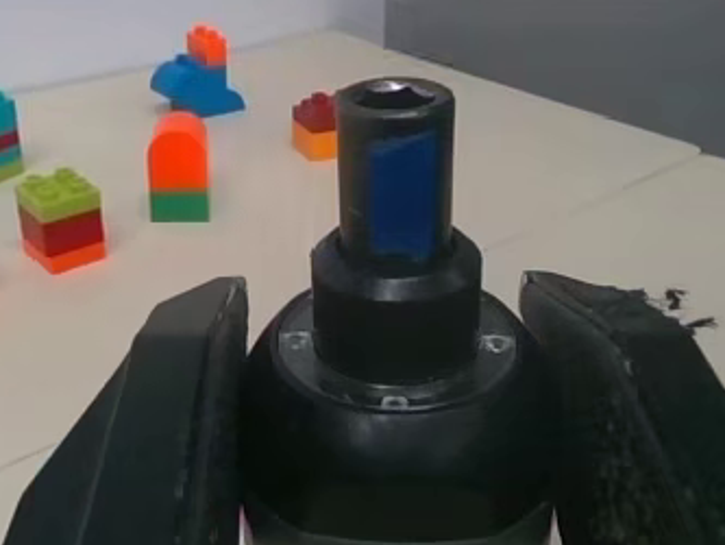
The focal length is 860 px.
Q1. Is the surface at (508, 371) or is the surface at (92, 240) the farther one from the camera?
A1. The surface at (92, 240).

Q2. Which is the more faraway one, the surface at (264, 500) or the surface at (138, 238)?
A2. The surface at (138, 238).

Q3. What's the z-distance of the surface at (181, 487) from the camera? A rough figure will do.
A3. 6 cm.

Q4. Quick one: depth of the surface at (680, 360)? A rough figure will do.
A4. 7 cm.

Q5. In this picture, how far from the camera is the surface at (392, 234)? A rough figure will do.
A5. 8 cm.

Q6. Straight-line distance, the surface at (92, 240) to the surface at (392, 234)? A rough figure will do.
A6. 36 cm.

